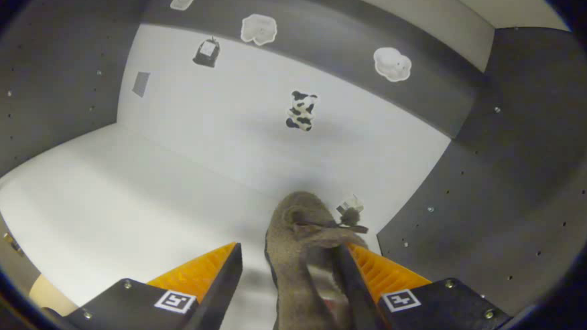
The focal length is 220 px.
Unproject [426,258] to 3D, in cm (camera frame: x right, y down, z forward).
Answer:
(14.8, 11.9, 18.5)

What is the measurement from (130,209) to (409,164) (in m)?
0.34

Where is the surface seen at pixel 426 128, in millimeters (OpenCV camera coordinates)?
(166, -50, 227)

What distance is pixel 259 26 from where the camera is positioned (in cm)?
20.1

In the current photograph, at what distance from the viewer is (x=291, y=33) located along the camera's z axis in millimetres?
202

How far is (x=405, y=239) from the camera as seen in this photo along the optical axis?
9.34 inches

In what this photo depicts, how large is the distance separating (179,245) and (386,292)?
19.1 cm

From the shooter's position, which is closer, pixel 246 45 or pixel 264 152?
pixel 246 45

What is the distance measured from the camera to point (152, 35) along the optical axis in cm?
20.5

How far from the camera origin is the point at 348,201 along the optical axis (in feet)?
0.94

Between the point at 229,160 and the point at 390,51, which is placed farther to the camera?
the point at 229,160

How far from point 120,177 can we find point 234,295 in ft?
0.70

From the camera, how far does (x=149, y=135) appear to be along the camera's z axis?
28.6 cm

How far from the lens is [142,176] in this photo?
23.8cm

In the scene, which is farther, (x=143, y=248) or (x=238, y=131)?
(x=238, y=131)

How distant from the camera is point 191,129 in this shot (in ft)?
0.90

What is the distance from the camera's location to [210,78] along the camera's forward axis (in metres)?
0.24

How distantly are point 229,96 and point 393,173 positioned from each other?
0.24 metres

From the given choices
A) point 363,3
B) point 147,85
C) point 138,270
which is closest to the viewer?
point 138,270

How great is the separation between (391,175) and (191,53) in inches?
12.62

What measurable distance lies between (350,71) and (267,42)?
4.07 inches

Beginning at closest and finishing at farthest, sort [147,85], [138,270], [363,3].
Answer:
1. [138,270]
2. [363,3]
3. [147,85]

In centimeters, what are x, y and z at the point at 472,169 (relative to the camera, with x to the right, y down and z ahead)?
(19.6, 0.8, 17.5)
